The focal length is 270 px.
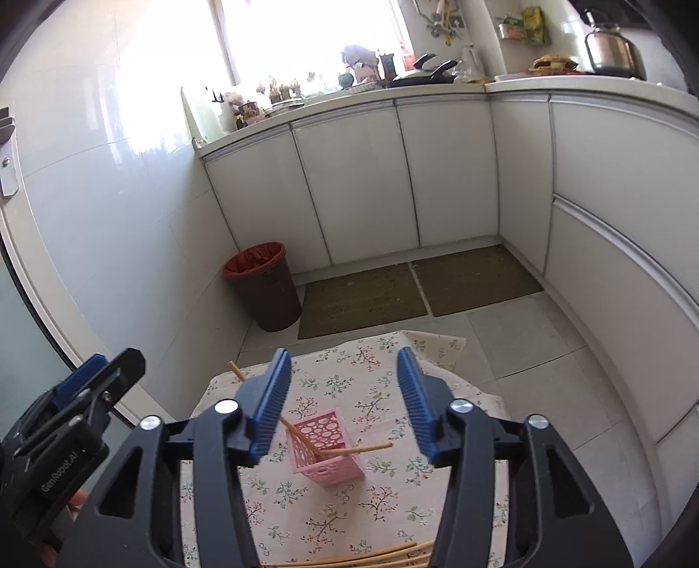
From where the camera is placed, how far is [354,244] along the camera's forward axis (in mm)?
1167

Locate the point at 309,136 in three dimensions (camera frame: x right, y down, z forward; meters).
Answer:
(-0.132, -0.573, 0.897)

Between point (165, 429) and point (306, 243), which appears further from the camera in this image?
point (306, 243)

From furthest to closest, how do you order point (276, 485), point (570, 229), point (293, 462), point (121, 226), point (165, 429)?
1. point (570, 229)
2. point (121, 226)
3. point (276, 485)
4. point (293, 462)
5. point (165, 429)

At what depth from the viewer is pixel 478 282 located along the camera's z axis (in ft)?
3.309

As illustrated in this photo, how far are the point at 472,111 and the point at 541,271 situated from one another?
678 millimetres

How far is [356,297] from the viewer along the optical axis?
1.138 metres

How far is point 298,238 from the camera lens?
1148 mm

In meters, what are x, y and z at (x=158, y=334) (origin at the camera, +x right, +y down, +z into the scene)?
(-0.513, 0.127, 0.606)

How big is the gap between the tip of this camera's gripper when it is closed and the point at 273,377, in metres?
0.043

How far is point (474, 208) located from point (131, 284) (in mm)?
1285

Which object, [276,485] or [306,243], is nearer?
[276,485]

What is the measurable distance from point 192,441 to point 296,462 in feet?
0.895

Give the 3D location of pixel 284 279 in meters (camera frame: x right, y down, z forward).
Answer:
(-0.227, -0.034, 1.007)

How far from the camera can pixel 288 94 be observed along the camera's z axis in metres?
1.249

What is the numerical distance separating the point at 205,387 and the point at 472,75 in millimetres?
1774

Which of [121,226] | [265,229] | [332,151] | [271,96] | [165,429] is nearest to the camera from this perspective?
[165,429]

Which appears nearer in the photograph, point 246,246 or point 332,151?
point 332,151

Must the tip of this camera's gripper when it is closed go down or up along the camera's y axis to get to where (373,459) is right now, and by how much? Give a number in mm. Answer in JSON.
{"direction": "down", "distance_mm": 221}

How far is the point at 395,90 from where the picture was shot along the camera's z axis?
0.780 m

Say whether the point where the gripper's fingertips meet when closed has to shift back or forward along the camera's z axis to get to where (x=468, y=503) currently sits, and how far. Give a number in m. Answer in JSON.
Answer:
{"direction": "back", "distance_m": 0.088}

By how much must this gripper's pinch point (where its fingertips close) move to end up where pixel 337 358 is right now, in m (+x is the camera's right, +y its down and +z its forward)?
(-0.015, 0.100, 0.389)

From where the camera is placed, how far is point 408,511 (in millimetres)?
263

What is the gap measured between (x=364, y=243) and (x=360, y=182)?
0.276m

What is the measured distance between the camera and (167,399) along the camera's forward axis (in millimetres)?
570

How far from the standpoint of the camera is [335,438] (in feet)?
1.135

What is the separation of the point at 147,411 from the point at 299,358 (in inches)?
13.91
